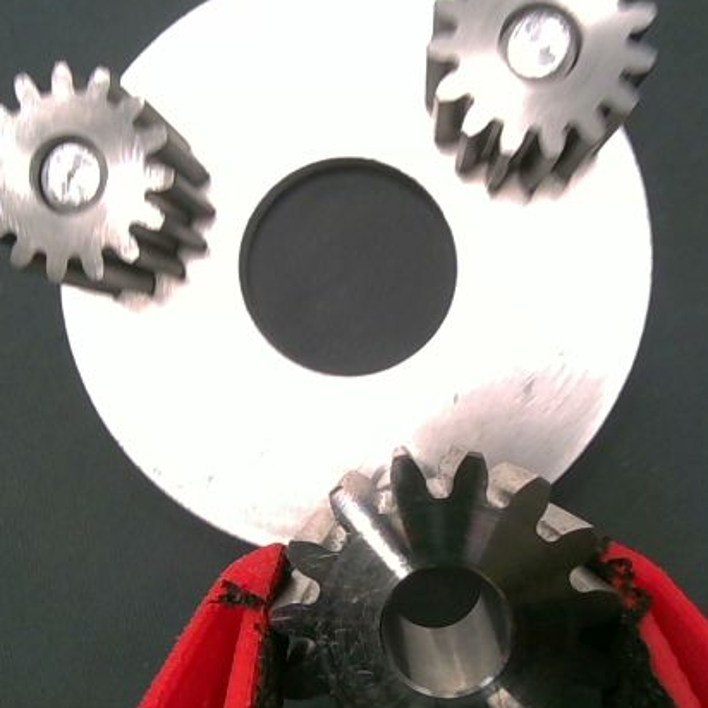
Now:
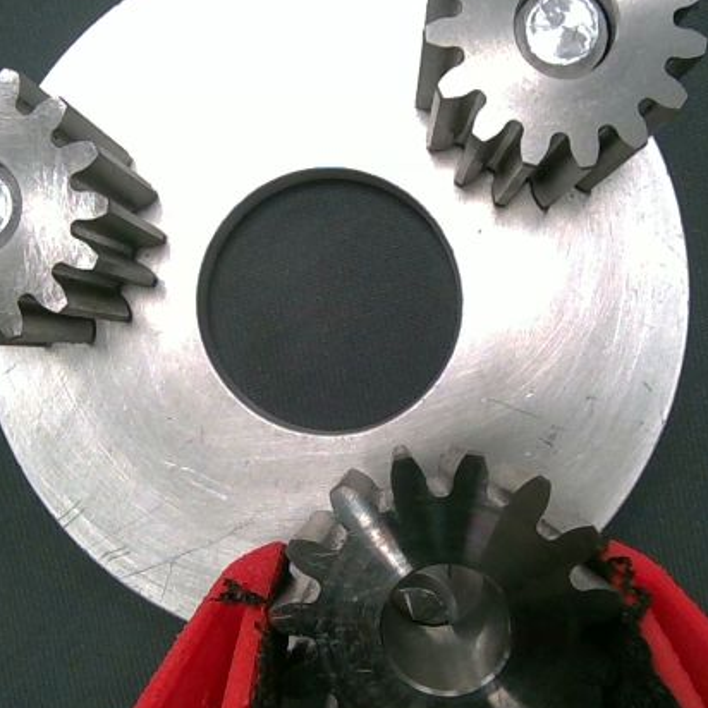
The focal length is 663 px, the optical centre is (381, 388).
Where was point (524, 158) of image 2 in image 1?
[503, 151]
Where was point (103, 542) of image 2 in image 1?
[154, 461]
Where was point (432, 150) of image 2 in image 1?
[438, 140]
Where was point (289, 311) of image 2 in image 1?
[314, 275]
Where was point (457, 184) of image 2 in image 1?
[458, 170]
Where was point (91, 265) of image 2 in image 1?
[159, 226]
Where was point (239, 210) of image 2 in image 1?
[276, 190]
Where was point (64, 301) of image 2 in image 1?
[137, 253]
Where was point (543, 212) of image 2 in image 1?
[530, 194]
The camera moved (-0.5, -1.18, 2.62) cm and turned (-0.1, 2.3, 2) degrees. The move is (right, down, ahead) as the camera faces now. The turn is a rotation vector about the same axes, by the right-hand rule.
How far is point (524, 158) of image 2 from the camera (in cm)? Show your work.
Match in image 1: (503, 151)
Lens distortion: small
With the camera's turn undone = (503, 151) rotated by (0.1, -2.3, -2) degrees = (467, 148)
Shift in x = 467 - 524 = -57 px
Pixels from centre = 467 - 381 = 86 px
Depth = (focal length * move right - pixels from centre * move ahead) / shift = (663 * (-0.5) - 86 * 2.62) / (-57) = (-331.5 - 225.32) / (-57) = -556.82 / (-57) = 9.8 cm
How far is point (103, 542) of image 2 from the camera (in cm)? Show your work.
Match in image 1: (154, 461)
Lens distortion: small
With the camera's turn undone = (154, 461) rotated by (0.1, -2.3, -2) degrees = (127, 469)
Shift in y = 469 - 542 = -73 px
Pixels from centre = 469 - 388 = 81 px
Depth = (focal length * move down - pixels from centre * move ahead) / shift = (663 * (-1.18) - 81 * 2.62) / (-73) = (-782.34 - 212.22) / (-73) = -994.56 / (-73) = 13.6 cm
